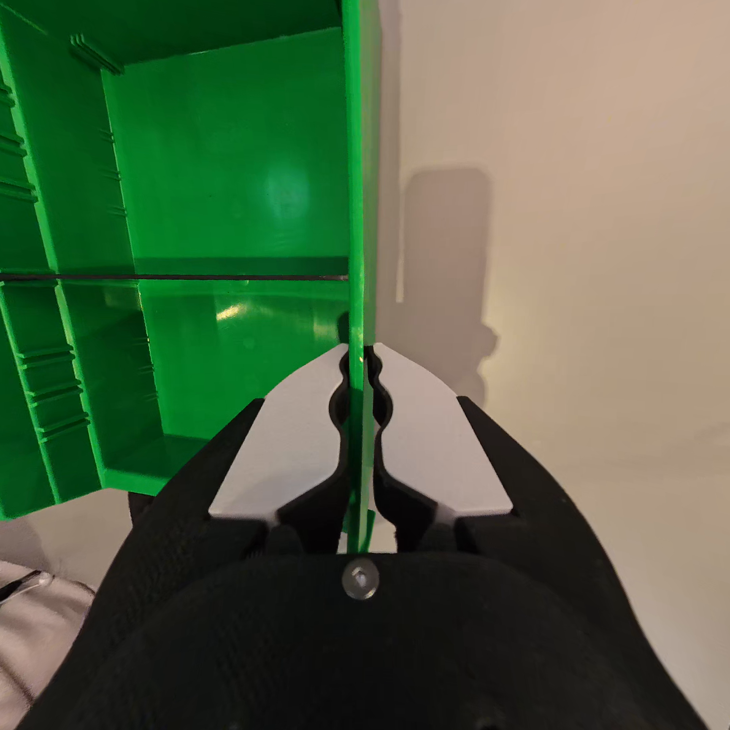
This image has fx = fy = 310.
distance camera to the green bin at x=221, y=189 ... 19.9 cm.
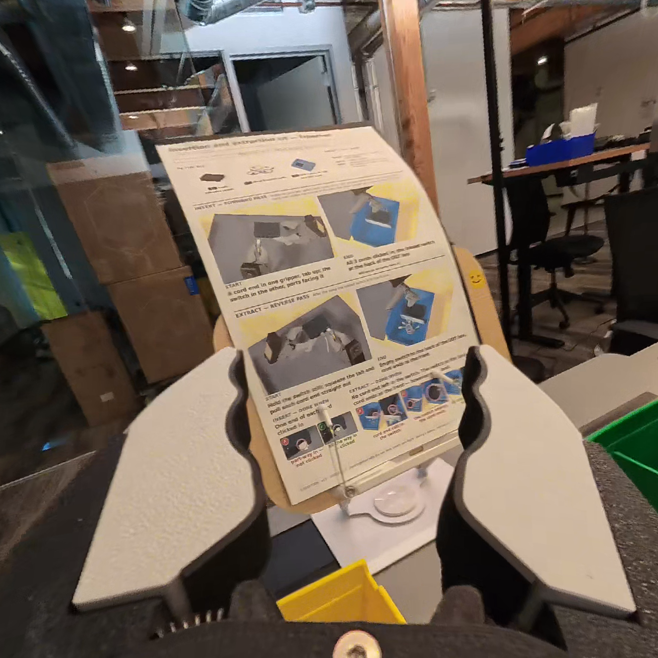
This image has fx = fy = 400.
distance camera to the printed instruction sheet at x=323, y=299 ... 44.5 cm.
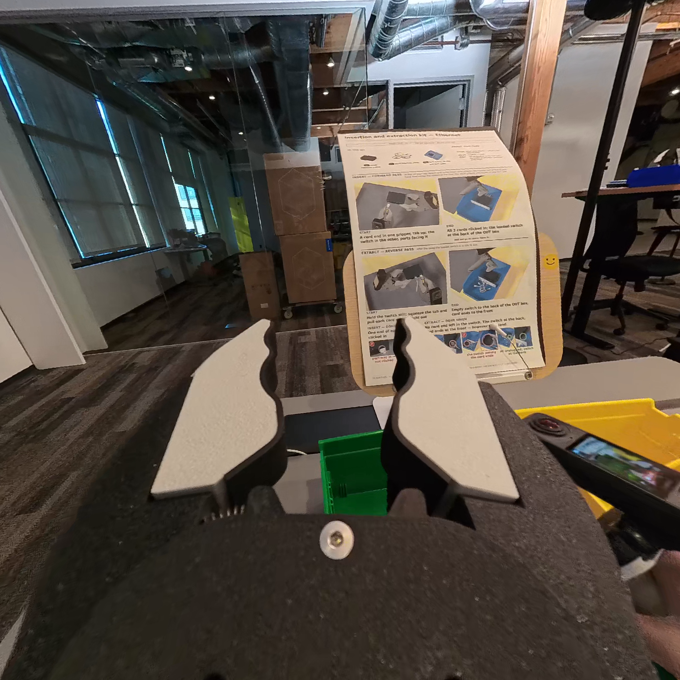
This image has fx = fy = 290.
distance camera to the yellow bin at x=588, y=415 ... 42.6 cm.
